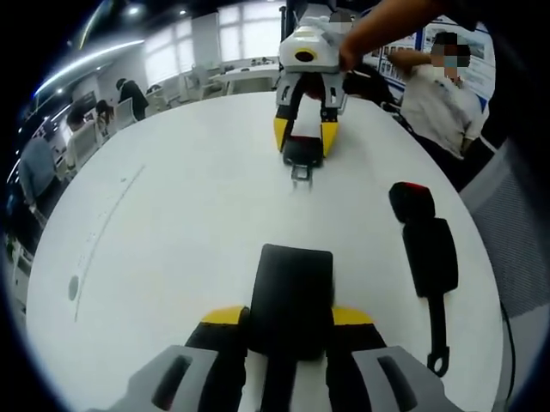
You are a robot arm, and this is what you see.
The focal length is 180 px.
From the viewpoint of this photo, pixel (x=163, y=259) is 14.6 centimeters away.
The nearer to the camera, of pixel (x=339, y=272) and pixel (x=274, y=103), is pixel (x=339, y=272).
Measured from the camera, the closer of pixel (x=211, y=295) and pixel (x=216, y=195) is pixel (x=211, y=295).
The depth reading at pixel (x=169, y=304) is 12.0 centimeters.
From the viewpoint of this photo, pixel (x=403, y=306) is 11.6 centimeters away.
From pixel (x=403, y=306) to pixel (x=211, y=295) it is 15.8 centimeters.
